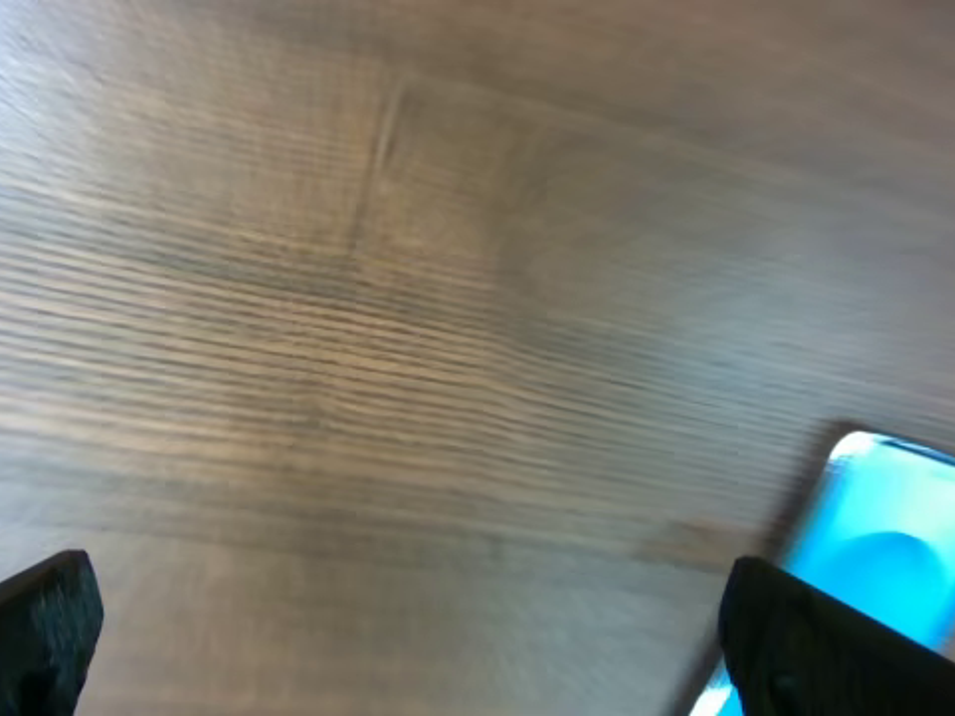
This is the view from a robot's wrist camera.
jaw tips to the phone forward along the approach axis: 0.079 m.
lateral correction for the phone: Right.
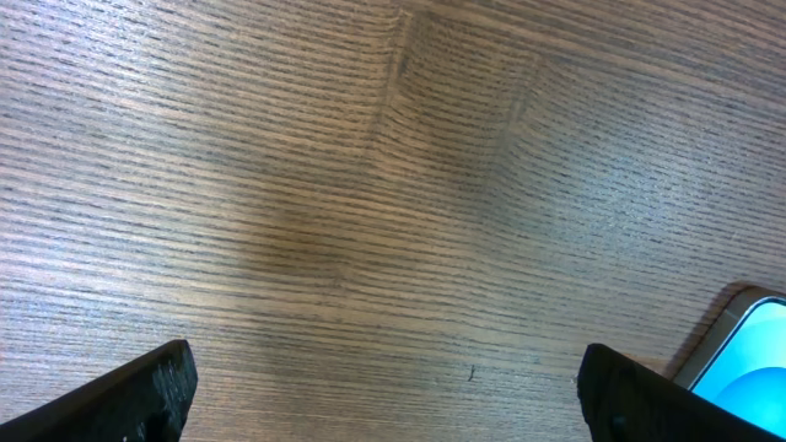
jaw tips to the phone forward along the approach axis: 0.043 m.
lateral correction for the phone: Right.
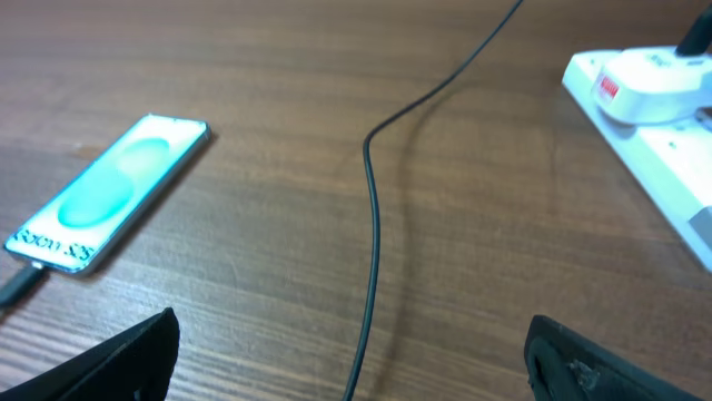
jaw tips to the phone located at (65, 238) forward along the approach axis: 0.120 m.
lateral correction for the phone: Left.
